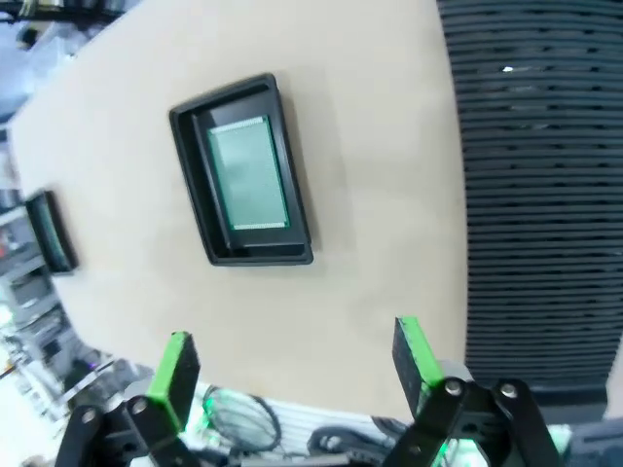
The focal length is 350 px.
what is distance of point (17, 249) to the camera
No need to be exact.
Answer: 213 centimeters
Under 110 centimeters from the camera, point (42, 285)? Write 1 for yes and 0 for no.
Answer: 0
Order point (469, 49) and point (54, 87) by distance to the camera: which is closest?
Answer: Point (469, 49)
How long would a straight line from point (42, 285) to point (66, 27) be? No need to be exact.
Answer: 176 centimeters
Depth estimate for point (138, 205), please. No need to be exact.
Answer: 47 centimeters
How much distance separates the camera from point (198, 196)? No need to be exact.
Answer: 38 centimeters
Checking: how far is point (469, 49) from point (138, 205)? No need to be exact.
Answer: 46 centimeters
